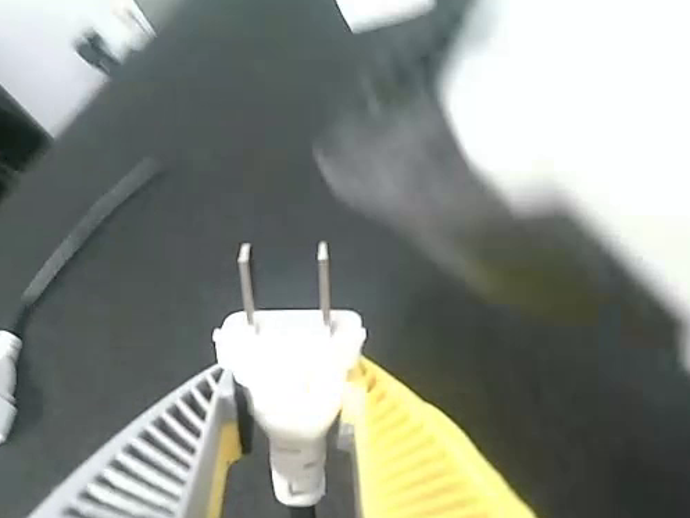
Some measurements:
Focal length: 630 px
Please tell me the depth of the two-prong plug at [289, 350] as seen from the camera.
a) 4.6 inches
b) 2.3 inches
a

Based on this photo, what's the distance between pixel [54, 261] and pixel [325, 9]?
a) 2.7 inches
b) 4.8 inches
c) 8.4 inches
d) 14.9 inches
c

Which is closest to the camera between pixel [100, 392] and pixel [325, 9]?
a) pixel [325, 9]
b) pixel [100, 392]
b

Let me know how far beyond pixel [161, 489] pixel [278, 306] sits along the viewing direction.
a) 7.4 inches
b) 5.0 inches
a

Compare pixel [512, 346] with pixel [54, 261]: which one is closer to the camera?
a) pixel [512, 346]
b) pixel [54, 261]
a

